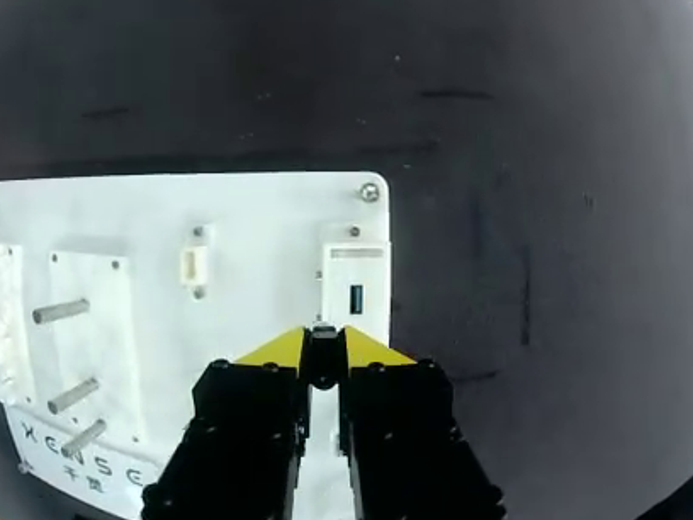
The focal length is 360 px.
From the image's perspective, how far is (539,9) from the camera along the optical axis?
17.5 centimetres

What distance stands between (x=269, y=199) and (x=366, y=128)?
62 mm

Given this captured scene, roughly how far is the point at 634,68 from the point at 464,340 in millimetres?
240

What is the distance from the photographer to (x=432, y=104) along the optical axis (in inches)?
7.02

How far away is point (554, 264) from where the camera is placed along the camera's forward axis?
0.187 metres

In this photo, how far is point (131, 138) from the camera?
0.570ft

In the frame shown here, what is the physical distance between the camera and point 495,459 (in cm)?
19.5

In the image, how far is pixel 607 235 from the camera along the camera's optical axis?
0.187m

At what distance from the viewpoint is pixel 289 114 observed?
0.578 feet

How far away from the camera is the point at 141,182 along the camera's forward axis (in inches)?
6.65

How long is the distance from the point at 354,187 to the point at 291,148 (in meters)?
0.040

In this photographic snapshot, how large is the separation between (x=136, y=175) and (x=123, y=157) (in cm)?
1.6

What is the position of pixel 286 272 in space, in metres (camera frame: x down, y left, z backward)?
(0.007, 0.029, -0.174)

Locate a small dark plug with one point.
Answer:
[321, 345]

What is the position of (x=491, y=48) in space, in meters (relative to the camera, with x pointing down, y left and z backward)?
(-0.124, -0.089, -0.176)

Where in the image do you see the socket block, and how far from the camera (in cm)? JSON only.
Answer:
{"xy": [357, 269], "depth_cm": 15.5}
